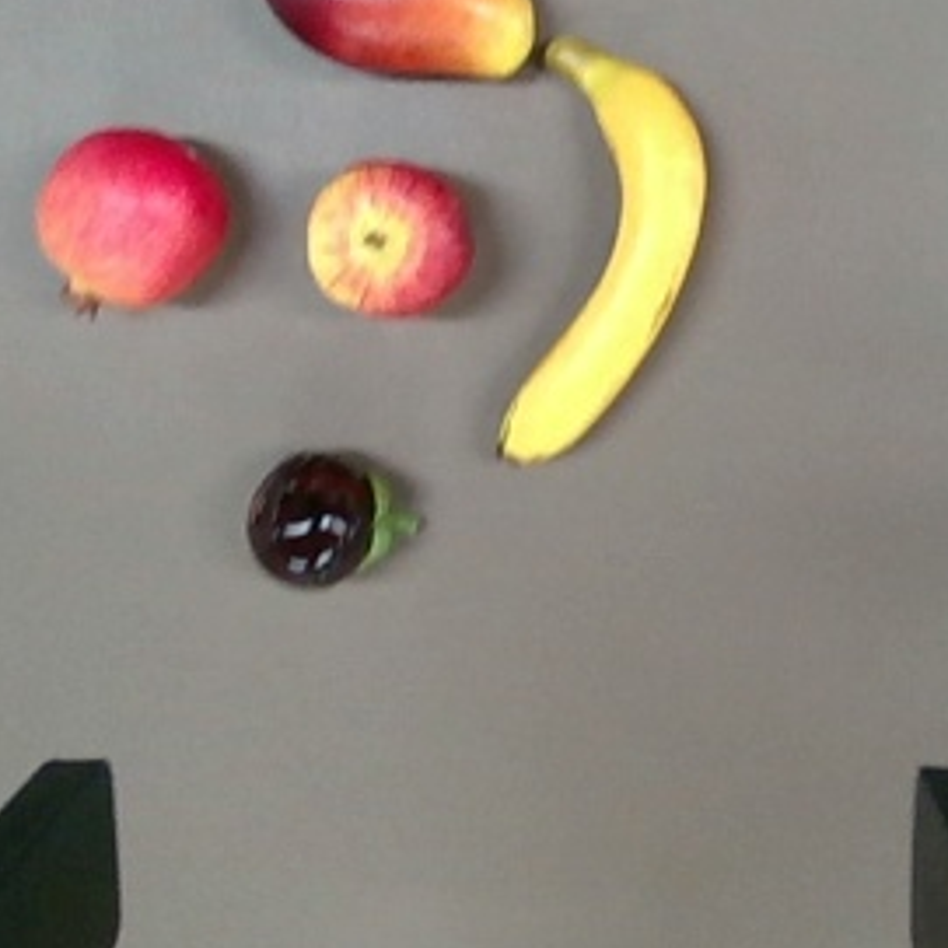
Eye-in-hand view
To put the red fruit at (134, 215) dead centre, is aiming the camera a bit more to the right the correct fix?
no
A tight bounding box around the red fruit at (134, 215) must grow to also include the apple at (390, 222). Which side edge has to be pushed outward, the right or left one?
right
With x increasing rightward in the image, would sorting the list [the apple at (390, 222), the banana at (645, 120)] by descending x leave it unchanged?
no
